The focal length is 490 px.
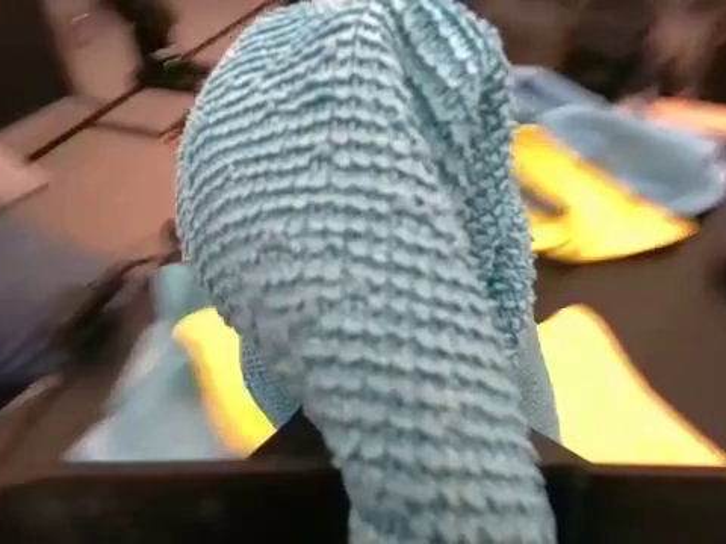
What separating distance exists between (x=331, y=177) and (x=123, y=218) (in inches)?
78.27

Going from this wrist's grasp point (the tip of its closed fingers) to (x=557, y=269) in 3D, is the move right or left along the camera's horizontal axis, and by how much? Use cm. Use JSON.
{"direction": "right", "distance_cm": 17.2}

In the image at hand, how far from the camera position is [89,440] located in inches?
11.68

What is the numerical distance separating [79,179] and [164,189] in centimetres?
40.4

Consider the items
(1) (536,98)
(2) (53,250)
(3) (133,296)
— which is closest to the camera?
(3) (133,296)

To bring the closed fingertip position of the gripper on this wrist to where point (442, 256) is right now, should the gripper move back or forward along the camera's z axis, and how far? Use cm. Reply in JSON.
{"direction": "back", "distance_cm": 4.1}

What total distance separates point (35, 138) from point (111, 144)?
15.72 inches

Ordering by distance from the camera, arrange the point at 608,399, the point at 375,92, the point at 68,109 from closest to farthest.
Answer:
1. the point at 375,92
2. the point at 608,399
3. the point at 68,109

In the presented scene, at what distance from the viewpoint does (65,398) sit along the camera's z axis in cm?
34.8

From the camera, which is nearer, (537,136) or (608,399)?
(608,399)

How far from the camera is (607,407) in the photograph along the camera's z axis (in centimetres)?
34.2

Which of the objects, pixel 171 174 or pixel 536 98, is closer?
pixel 536 98

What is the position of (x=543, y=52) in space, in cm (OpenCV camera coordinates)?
(19.8, -24.2, 54.5)

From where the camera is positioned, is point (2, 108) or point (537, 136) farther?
point (2, 108)

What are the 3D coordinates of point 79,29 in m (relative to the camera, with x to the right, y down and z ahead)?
(-1.757, -1.502, 2.931)

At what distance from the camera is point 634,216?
0.465 metres

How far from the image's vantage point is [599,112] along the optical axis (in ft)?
1.556

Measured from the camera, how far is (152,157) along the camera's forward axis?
2.155 meters

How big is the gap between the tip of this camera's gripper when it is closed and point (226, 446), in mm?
225

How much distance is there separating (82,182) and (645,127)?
2132mm

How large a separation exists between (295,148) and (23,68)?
298.0cm

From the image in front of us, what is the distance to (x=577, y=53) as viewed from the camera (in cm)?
52.8

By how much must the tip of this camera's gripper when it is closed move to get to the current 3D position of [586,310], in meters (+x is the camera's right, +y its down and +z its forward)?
(0.183, 0.014, 0.312)

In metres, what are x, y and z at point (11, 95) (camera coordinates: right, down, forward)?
(-1.731, -0.866, 2.313)

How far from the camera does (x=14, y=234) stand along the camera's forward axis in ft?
2.462

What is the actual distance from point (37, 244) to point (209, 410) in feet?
2.078

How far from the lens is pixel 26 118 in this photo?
7.949ft
